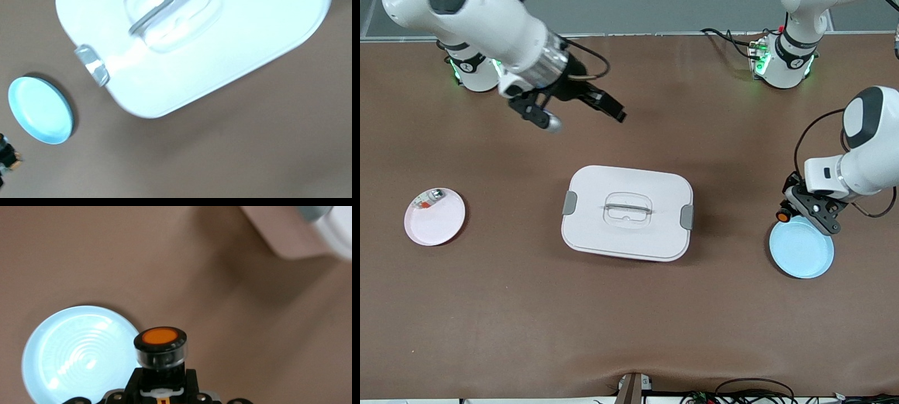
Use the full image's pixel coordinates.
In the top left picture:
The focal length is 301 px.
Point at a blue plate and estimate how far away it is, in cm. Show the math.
Position in the image: (39, 109)
Edges: (13, 81), (69, 137)
Apparent size = √((69 − 13)² + (137 − 81)²) = 79 px
Actual size ≈ 19.0 cm
Depth = focal length × actual size ÷ apparent size = 301 × 19.0 ÷ 79 = 72.4 cm
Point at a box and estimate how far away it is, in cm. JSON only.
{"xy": [197, 18], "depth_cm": 36.5}
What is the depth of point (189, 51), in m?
0.390
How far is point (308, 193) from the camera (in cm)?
61.5
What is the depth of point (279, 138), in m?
0.578
